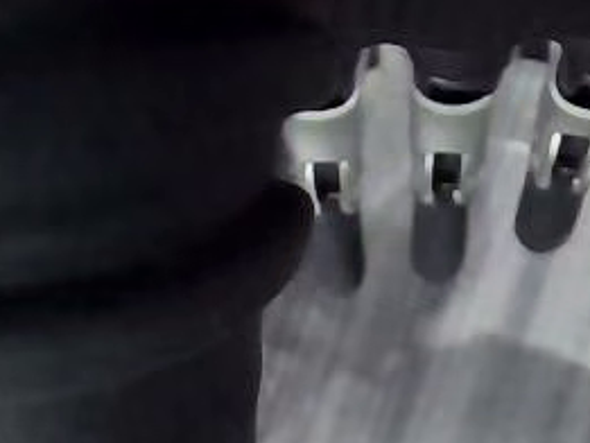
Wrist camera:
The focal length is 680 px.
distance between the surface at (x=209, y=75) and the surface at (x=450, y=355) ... 0.556 m
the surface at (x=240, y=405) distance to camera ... 0.077 m
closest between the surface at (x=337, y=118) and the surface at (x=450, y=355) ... the surface at (x=337, y=118)
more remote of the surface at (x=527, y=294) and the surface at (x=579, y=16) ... the surface at (x=527, y=294)
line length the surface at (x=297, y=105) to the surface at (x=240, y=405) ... 0.033 m
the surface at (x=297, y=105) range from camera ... 0.070 m
